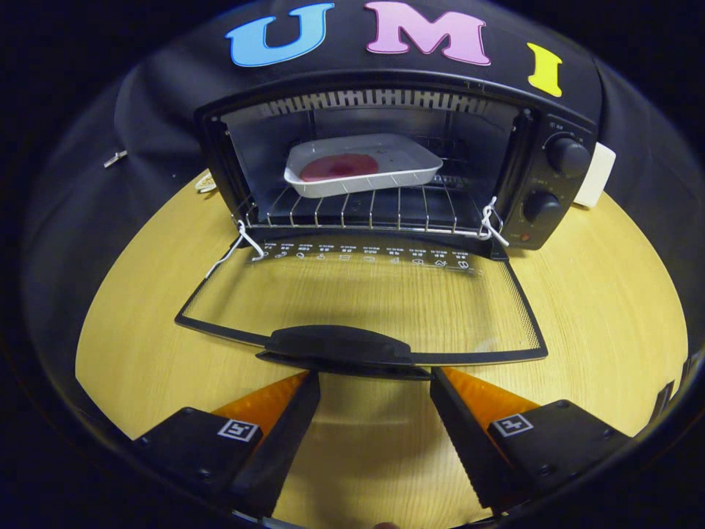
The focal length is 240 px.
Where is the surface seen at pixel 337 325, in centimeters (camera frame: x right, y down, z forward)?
(-1.3, 5.6, 18.8)

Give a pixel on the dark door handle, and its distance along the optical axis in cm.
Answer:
(340, 347), 15.2 cm

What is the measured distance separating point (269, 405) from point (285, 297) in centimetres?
12.8

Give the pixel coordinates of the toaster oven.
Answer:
(399, 162)

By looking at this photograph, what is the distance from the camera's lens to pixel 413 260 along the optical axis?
23.1 cm

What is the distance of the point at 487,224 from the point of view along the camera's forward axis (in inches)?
6.74

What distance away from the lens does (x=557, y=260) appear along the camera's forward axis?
21.5 centimetres

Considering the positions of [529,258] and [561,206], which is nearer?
[561,206]

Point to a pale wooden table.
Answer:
[597,308]

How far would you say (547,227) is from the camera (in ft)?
0.55

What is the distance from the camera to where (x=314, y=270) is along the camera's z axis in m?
0.23

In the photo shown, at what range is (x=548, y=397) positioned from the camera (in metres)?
0.11

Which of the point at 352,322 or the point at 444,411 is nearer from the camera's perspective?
the point at 444,411

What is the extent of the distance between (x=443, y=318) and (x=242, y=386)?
17.9cm

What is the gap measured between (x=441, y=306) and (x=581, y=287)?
186mm

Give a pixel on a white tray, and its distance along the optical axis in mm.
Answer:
(362,165), 197 mm

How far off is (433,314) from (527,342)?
0.295 ft

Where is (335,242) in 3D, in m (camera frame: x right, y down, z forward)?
(-0.018, -0.028, 0.257)

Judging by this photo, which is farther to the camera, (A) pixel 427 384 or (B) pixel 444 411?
(A) pixel 427 384

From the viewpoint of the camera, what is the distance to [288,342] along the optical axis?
6.26 inches

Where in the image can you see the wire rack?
(362, 209)

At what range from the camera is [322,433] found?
0.13 metres
